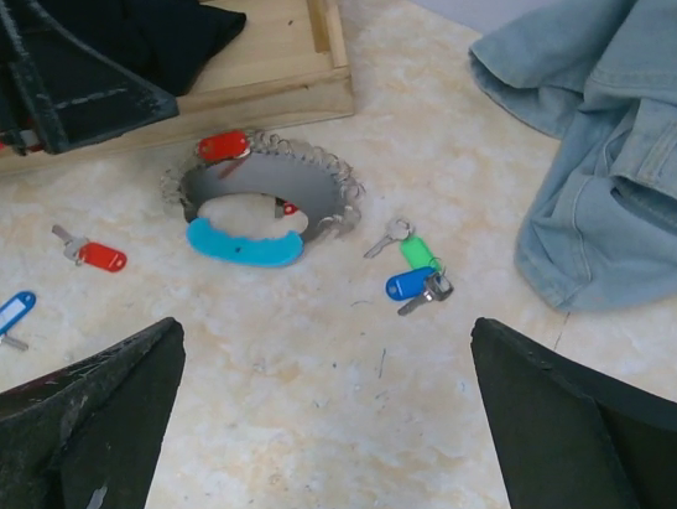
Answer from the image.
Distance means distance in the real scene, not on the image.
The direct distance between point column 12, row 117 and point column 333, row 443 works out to 302 mm.
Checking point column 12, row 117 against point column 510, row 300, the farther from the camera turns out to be point column 510, row 300.
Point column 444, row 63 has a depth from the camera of 537 mm.
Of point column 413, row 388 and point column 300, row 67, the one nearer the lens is point column 413, row 388.
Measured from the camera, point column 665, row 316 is 391 mm away.
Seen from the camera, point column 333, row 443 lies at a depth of 372 mm.
